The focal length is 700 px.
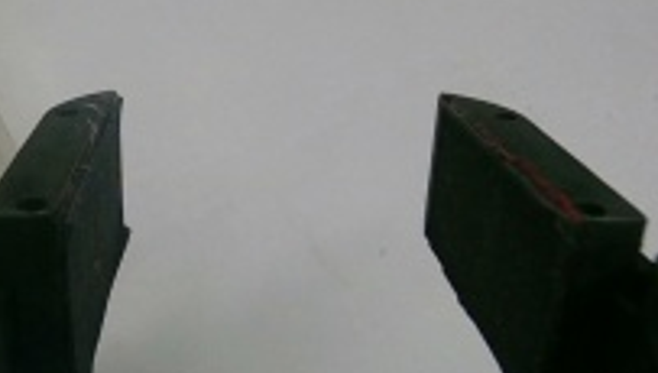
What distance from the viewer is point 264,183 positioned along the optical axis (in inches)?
8.44

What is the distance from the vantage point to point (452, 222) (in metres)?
0.10

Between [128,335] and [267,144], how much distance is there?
0.08 metres

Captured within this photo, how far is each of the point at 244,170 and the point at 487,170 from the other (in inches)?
5.19

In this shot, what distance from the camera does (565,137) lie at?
256 millimetres

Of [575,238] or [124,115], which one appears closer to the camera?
[575,238]

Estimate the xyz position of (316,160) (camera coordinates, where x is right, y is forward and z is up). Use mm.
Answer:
(-5, 225, 8)

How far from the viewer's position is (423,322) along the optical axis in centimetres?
19.8

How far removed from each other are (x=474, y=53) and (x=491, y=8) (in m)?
0.03

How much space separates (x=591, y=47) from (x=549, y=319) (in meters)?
0.23

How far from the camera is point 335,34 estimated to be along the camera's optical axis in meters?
0.27

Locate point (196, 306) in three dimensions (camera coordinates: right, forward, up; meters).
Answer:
(-0.035, 0.184, -0.031)

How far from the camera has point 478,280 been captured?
0.316 feet

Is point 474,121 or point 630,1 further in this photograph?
point 630,1

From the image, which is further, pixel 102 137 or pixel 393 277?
pixel 393 277

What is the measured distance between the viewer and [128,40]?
238mm

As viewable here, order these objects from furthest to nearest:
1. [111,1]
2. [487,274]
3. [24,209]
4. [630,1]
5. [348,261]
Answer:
1. [630,1]
2. [111,1]
3. [348,261]
4. [487,274]
5. [24,209]

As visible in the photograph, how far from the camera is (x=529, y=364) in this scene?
86 millimetres

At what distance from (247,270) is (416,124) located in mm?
84

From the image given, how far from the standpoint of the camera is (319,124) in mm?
234

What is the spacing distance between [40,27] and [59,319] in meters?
0.19

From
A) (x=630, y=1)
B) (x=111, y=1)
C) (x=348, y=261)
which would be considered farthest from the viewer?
(x=630, y=1)

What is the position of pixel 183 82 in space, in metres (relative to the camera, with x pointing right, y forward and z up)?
(-0.049, 0.232, 0.035)
